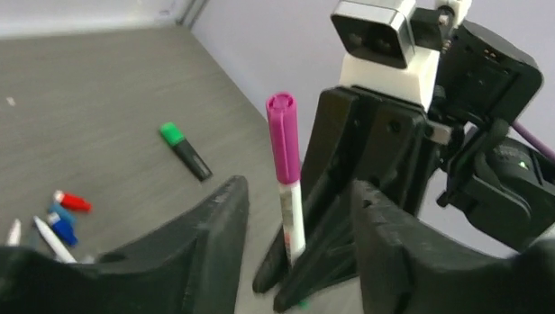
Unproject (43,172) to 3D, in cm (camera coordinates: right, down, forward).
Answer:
(-27.6, 1.7, 48.0)

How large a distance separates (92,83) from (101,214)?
219 mm

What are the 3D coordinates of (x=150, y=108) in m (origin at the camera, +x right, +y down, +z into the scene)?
(-0.203, -0.079, 0.636)

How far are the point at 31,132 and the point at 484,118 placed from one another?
0.508 meters

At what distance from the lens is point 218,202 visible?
11.5cm

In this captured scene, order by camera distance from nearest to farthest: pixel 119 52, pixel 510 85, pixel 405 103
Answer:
pixel 405 103 < pixel 510 85 < pixel 119 52

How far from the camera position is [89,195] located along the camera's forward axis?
49.6 centimetres

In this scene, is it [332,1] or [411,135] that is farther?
[332,1]

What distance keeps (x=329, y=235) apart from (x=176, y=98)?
0.537m

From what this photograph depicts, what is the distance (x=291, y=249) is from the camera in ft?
0.674

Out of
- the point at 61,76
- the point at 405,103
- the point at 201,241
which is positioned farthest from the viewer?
the point at 61,76

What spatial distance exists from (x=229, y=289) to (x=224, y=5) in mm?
771

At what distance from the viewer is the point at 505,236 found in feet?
0.889

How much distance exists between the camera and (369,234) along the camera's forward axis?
0.350 feet

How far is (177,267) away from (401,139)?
158 millimetres

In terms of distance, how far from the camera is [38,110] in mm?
523

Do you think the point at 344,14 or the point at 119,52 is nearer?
the point at 344,14

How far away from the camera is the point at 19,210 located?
1.450 feet

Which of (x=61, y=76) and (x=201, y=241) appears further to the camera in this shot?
(x=61, y=76)

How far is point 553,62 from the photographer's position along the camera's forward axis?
0.536 m

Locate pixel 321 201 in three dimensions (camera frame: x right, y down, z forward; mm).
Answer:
(26, 26, 225)

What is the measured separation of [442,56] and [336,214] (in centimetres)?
13.9

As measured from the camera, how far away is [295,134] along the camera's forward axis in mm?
168
